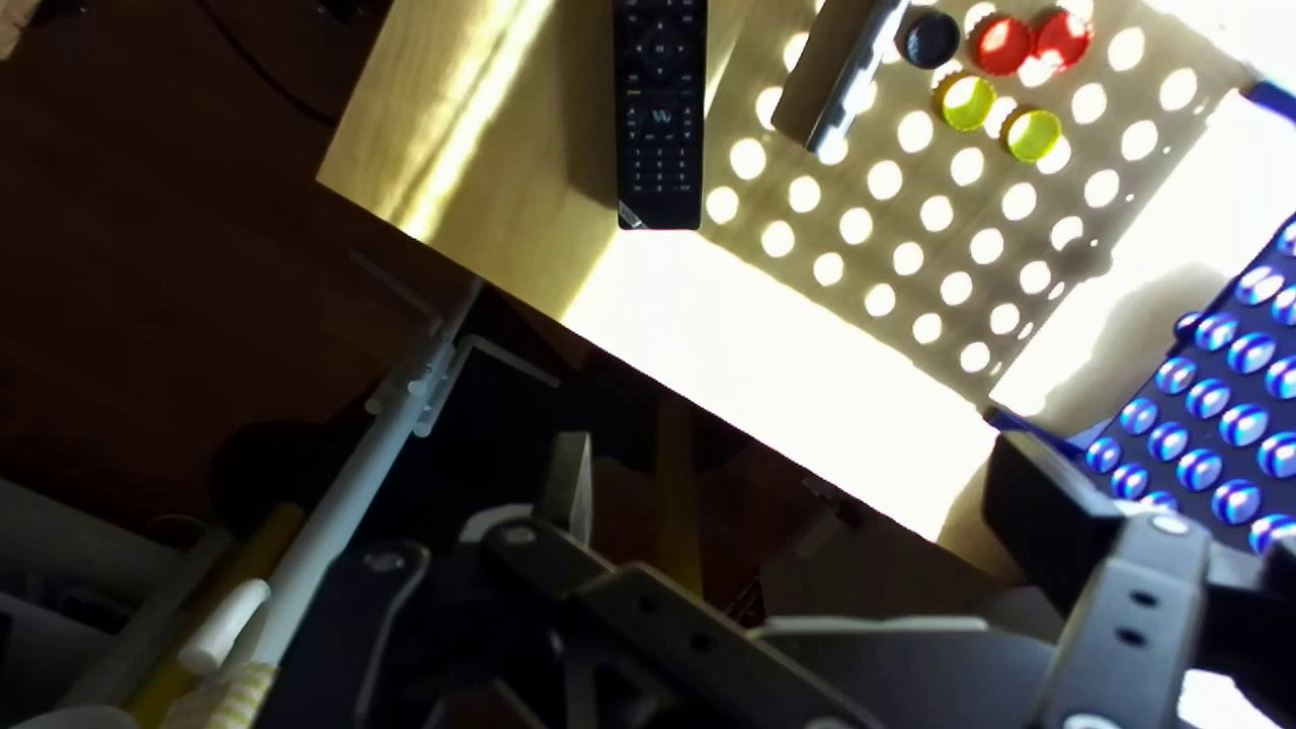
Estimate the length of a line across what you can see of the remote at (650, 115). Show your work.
Physical span ≈ 5.5 cm
Opposite edges: (615, 115), (704, 115)
Span in pixels = 704 - 615 = 89 px
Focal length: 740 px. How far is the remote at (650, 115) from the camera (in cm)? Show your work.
Distance = focal length · physical span / span in pixels = 740 · 5.5 / 89 = 45.7 cm
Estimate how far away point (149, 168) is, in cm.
123.1
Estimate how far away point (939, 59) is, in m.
0.458
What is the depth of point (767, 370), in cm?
56.4
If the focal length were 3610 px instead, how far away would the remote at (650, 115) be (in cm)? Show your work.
Distance = focal length · physical span / span in pixels = 3610 · 5.5 / 89 = 223.1 cm
